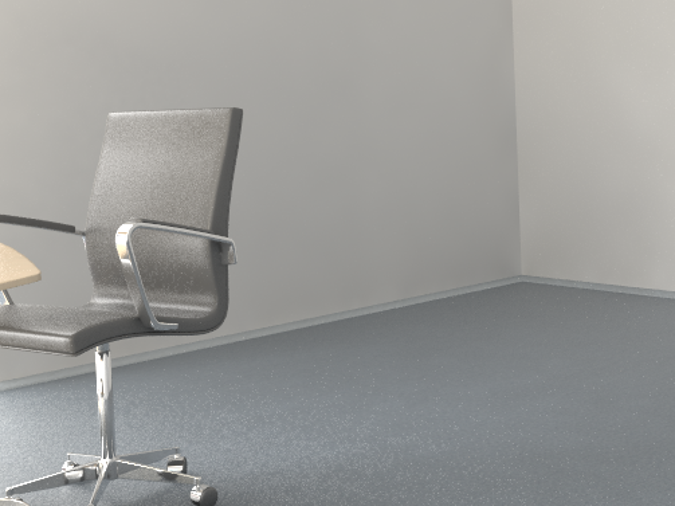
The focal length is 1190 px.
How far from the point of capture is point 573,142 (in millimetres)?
6212

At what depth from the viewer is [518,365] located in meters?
4.60

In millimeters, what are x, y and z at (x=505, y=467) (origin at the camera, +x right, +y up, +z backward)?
(475, -604, -3394)

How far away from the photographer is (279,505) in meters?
3.20

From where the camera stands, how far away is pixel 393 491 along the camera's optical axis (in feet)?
10.7

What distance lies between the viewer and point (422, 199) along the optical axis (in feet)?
19.9

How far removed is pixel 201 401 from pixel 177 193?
1235 millimetres

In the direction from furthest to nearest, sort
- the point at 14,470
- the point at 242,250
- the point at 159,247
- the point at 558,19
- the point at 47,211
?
the point at 558,19 > the point at 242,250 > the point at 47,211 > the point at 14,470 > the point at 159,247

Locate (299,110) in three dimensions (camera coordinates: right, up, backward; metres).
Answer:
(-0.17, 0.66, -5.51)

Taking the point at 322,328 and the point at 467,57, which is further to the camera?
the point at 467,57

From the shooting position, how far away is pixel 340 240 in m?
5.73

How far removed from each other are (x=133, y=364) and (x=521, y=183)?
2.55 meters

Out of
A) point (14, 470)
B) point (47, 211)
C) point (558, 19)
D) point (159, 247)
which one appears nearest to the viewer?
point (159, 247)

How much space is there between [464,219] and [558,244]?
1.78 feet

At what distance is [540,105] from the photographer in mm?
6353

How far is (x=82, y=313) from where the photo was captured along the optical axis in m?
3.05

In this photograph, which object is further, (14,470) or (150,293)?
(14,470)

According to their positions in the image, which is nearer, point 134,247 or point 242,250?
point 134,247

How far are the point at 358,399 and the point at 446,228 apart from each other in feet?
6.95

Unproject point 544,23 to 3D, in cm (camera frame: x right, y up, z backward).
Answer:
(111, 123, -626)

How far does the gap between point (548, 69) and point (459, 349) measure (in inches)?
79.6

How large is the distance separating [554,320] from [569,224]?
100 centimetres

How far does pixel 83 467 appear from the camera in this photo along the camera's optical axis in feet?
10.7
